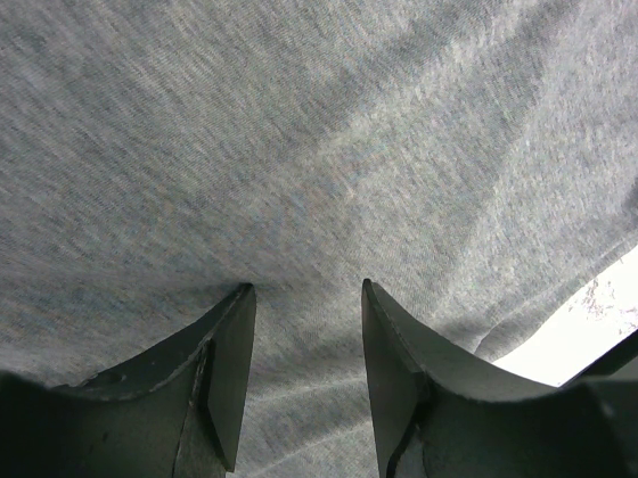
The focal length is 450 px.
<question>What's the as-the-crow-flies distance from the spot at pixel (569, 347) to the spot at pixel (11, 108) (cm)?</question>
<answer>30.1 cm</answer>
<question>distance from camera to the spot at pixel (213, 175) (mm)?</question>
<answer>125 mm</answer>
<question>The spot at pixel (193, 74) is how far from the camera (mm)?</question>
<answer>110 mm</answer>
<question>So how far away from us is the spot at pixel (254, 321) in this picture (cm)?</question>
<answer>15.4 cm</answer>
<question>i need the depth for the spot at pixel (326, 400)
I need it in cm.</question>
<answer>19.2 cm</answer>
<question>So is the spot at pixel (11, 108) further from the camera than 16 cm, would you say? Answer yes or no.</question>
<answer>no</answer>
